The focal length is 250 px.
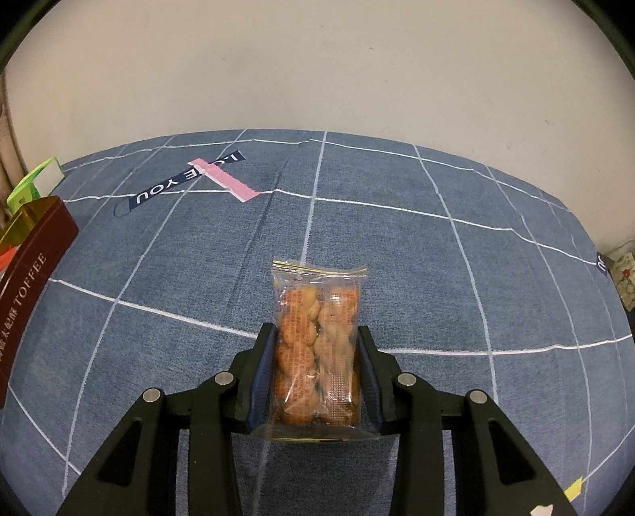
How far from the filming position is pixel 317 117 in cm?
30.6

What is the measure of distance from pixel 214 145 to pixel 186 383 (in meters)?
0.29

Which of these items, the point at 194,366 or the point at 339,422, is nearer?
the point at 339,422

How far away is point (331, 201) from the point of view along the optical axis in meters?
0.20

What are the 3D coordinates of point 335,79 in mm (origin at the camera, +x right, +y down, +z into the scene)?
(25, -237, 264)

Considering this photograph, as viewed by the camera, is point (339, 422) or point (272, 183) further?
point (272, 183)

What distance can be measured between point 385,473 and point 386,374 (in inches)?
2.26

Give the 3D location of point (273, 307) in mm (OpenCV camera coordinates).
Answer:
(-25, 28, 136)

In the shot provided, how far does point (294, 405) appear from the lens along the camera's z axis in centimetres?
8.7

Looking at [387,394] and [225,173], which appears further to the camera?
[225,173]

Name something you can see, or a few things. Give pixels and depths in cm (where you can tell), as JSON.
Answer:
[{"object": "dark red wall", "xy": [30, 286]}, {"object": "pink tape strip", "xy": [224, 185], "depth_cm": 21.7}, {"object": "clear biscuit bag", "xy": [318, 338]}]

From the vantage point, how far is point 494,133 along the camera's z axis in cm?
26.5

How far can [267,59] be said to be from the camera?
0.818 ft

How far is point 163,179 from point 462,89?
0.40 metres

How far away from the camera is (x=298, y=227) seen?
0.594 feet

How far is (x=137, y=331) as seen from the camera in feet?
0.38

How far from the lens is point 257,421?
0.216ft

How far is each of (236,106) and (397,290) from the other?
1.091 feet
